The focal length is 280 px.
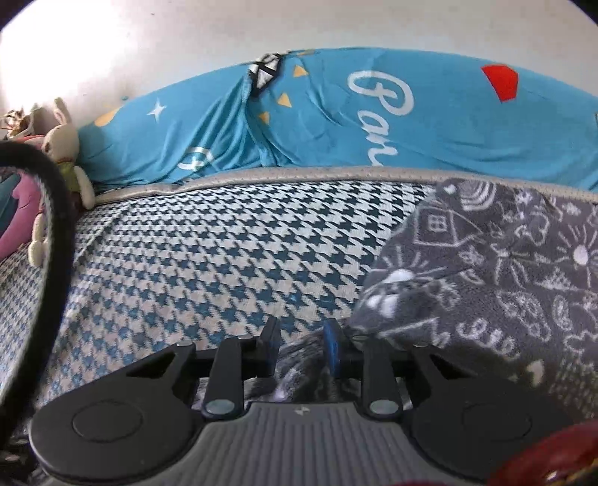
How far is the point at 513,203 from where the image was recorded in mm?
163

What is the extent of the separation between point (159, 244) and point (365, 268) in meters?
0.226

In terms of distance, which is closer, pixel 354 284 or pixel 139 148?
pixel 354 284

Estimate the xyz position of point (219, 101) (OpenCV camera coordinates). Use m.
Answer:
(-0.116, -0.222, 0.342)

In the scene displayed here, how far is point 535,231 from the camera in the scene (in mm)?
136

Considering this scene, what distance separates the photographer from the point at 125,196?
0.419m

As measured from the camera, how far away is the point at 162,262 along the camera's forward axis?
0.266 meters

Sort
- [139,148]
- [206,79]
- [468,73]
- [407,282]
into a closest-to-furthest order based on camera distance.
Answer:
[407,282] → [468,73] → [206,79] → [139,148]

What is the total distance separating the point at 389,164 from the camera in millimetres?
325

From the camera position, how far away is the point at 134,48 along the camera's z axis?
0.363m

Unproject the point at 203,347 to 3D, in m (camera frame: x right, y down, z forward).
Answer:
(-0.071, 0.065, 0.189)

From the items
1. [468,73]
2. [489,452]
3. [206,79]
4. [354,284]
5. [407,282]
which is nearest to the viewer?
[489,452]

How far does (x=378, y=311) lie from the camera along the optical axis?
0.425ft

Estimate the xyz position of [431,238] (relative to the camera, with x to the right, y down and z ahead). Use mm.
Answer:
(78, -12, 157)

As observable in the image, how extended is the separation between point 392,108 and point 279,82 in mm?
148

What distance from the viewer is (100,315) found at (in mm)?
225

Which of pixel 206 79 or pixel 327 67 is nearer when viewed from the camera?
pixel 327 67

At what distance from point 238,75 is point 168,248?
0.255 meters

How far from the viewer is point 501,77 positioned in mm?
230

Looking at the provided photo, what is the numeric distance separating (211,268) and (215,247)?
0.030 meters

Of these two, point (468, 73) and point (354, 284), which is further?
point (468, 73)

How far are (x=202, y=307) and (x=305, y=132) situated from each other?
248mm

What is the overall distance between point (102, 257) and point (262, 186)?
23.3cm
